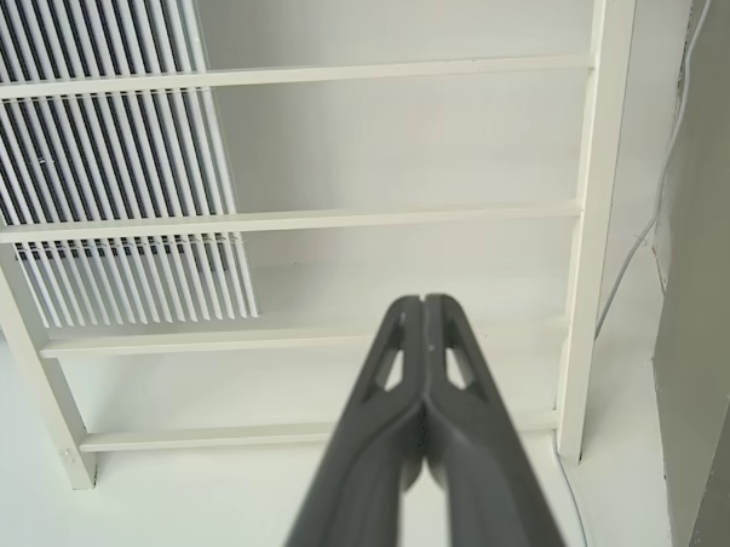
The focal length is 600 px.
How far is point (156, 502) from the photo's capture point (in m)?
1.078

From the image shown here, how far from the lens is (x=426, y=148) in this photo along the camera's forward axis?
101.3cm

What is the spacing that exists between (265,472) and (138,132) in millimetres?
615

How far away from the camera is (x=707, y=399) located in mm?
820

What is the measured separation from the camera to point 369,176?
104.4 centimetres

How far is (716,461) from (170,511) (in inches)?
35.28

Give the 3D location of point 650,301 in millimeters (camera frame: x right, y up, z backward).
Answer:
(525, -53, -1053)

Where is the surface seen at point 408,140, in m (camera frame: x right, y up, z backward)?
(0.077, 0.227, -1.010)

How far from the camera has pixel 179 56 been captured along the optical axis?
784 mm

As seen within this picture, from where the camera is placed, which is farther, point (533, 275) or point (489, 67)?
point (533, 275)

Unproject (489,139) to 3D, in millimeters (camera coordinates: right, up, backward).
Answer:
(215, 229, -999)

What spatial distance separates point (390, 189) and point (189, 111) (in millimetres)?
380

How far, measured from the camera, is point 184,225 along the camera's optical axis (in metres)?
0.842

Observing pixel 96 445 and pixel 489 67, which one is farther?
pixel 96 445

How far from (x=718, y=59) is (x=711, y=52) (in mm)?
25

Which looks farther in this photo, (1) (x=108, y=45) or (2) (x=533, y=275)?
(2) (x=533, y=275)

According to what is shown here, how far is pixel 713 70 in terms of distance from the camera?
0.755 m

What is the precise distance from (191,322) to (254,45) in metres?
0.466

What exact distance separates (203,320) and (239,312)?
6.2cm

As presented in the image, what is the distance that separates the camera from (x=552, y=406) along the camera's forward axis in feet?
3.291

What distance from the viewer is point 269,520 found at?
3.433 ft
